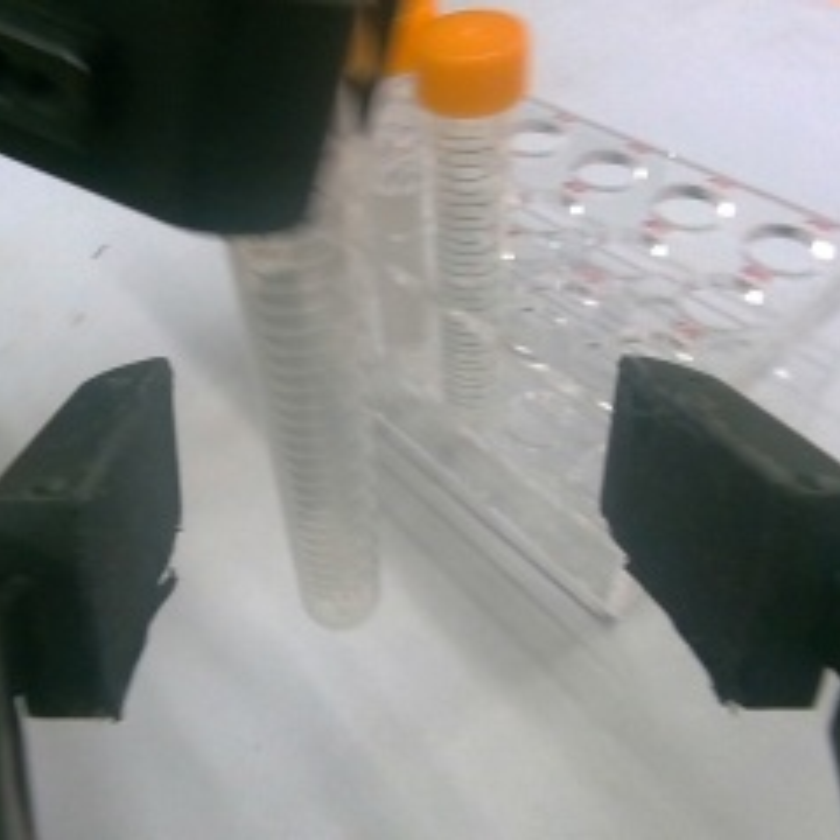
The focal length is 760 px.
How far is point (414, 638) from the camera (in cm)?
19.2
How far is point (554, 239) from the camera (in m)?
0.178
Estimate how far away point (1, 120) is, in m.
0.071
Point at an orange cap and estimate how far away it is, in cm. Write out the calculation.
Pixel: (477, 43)
Opposite edges: (418, 64), (526, 64)
Size in pixels = 526 - 418 = 108 px
Actual size: about 1.9 cm
Distance from the camera = focal length * actual size / size in pixels = 760 * 1.9 / 108 = 13.4 cm
